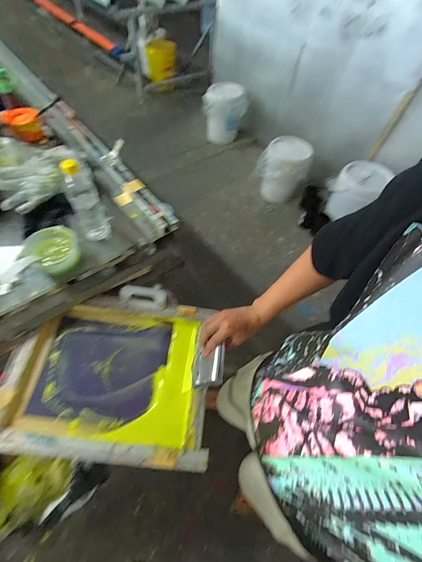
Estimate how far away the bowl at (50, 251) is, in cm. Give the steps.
Edge pixels: (19, 255), (81, 255)
Actual size ≈ 15.5 cm
Size in the image = 81 - 19 = 62 px
Focal length ≈ 270 px
Distance = focal length * actual size / size in the image = 270 * 15.5 / 62 = 67.5 cm
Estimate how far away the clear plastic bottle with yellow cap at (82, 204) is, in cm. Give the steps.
Edge pixels: (67, 158), (101, 240)
Actual size ≈ 22.7 cm
Size in the image = sqrt((101 - 67)^2 + (240 - 158)^2) = 89 px
Distance = focal length * actual size / size in the image = 270 * 22.7 / 89 = 68.9 cm
